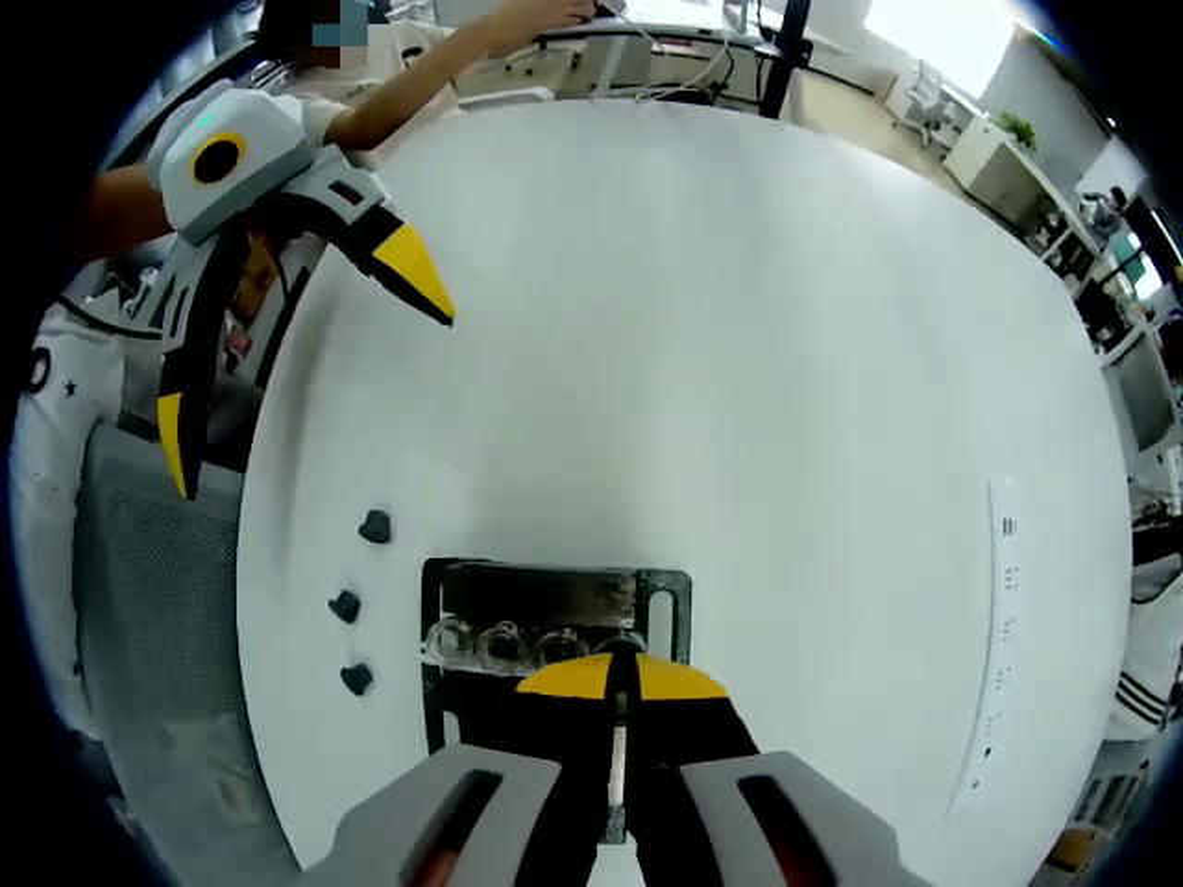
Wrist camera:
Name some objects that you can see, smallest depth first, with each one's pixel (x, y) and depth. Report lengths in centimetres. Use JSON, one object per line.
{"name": "small black cap", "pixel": [357, 679], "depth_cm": 16.5}
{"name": "small black cap", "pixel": [346, 605], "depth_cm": 17.6}
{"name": "small black cap", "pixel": [376, 527], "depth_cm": 18.5}

